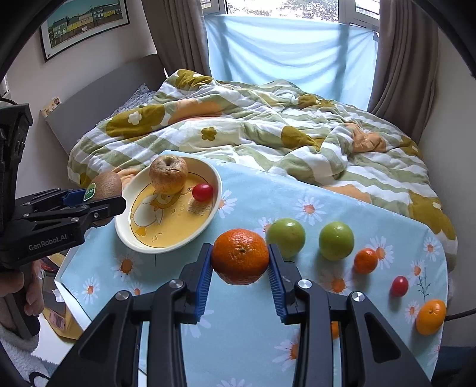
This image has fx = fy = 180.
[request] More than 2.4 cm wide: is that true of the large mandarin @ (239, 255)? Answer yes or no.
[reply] yes
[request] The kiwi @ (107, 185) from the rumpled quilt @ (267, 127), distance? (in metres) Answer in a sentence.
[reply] The rumpled quilt @ (267, 127) lies at a distance from the kiwi @ (107, 185) of about 0.655 m.
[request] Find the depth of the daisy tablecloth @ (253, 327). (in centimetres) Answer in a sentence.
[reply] Seen from the camera, the daisy tablecloth @ (253, 327) lies at a depth of 19.0 cm.
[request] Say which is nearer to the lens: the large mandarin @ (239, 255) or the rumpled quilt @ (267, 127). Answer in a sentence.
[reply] Looking at the large mandarin @ (239, 255) and the rumpled quilt @ (267, 127), what sits nearer the lens is the large mandarin.
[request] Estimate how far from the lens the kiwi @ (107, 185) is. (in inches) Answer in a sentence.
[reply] Looking through the camera, the kiwi @ (107, 185) is about 5.9 in away.
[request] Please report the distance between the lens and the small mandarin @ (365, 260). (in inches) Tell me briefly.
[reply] The depth of the small mandarin @ (365, 260) is 7.7 in.
